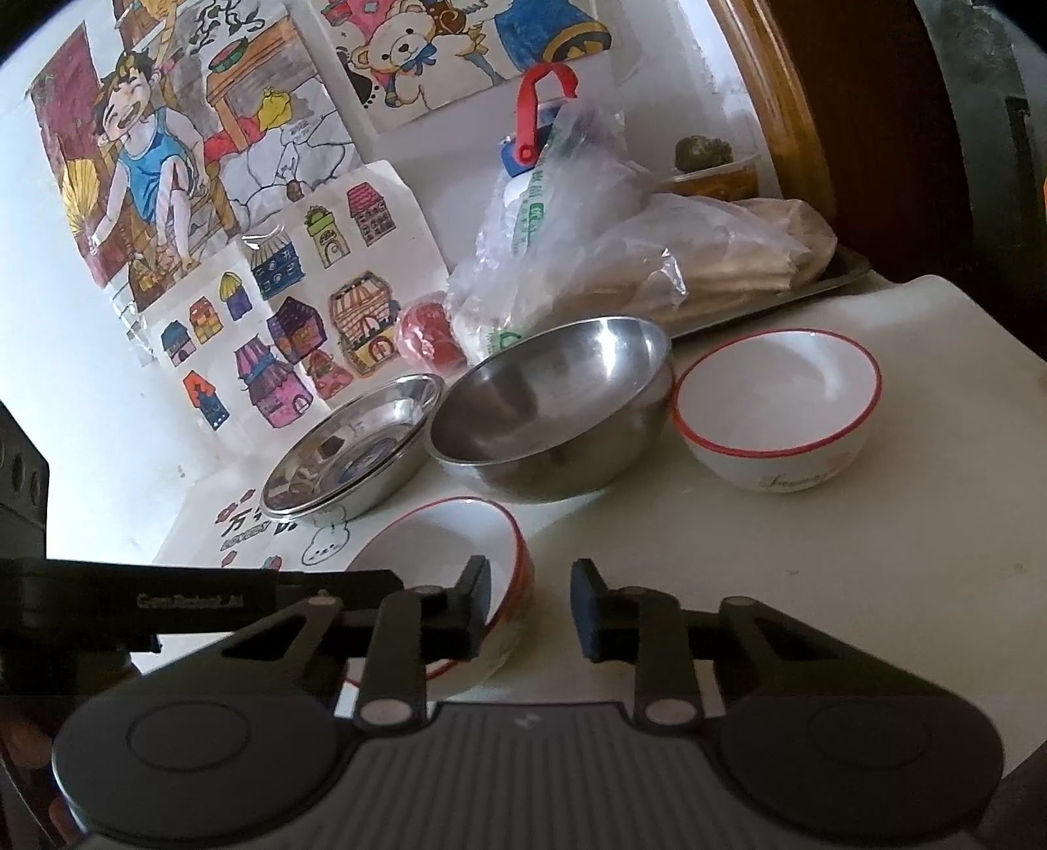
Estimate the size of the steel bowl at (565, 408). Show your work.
Physical span ≈ 11.4 cm
Edge pixels: (429, 452), (673, 379)
Span in the image = √((673 − 429)² + (452 − 379)²) = 255 px
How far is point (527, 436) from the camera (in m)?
0.26
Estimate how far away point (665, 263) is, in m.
0.28
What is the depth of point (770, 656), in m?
0.07
